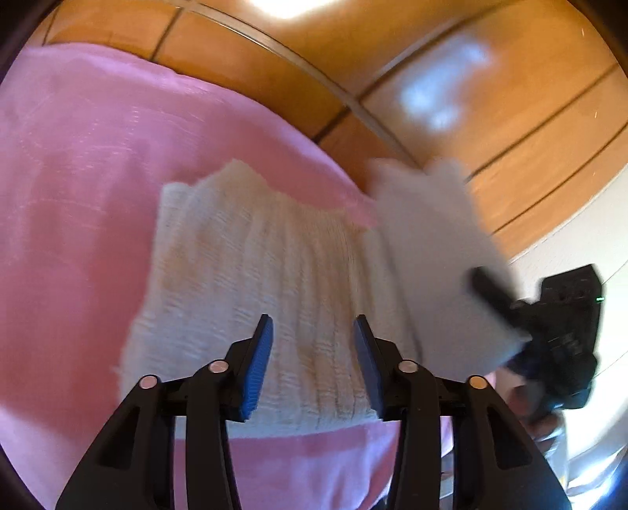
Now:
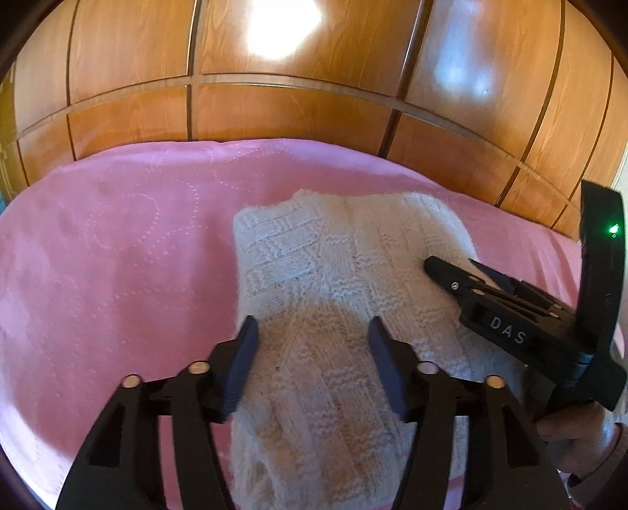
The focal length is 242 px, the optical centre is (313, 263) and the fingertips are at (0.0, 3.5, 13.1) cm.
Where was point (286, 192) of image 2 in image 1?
[216, 143]
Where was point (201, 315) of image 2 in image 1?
[106, 237]
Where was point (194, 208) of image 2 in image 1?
[130, 130]
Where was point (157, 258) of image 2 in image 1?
[80, 170]
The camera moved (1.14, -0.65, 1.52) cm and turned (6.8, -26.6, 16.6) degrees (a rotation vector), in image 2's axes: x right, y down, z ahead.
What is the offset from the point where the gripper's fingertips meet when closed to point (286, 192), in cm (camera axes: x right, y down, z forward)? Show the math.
In image 1: (216, 143)
Lens distortion: too large to triangulate
Estimated depth: about 31.4 cm
Right of the camera: about -3.7 cm
Down from the camera: about -9.5 cm
Offset = (right, down, depth) - fingertips = (-3.7, -9.5, 31.4) - (0.0, 3.5, 13.1) = (-3.7, -13.0, 18.3) cm
Between the fingers? no
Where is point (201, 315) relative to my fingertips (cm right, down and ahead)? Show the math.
In image 1: (106, 237)
Lens distortion: too large to triangulate
Estimated depth: about 18.1 cm
Right of the camera: about -9.3 cm
Down from the camera: about 4.3 cm
Offset = (right, down, depth) - fingertips = (-9.3, 4.3, 18.1) - (0.0, 3.5, 13.1) = (-9.3, 0.8, 5.0) cm
Between the fingers? no
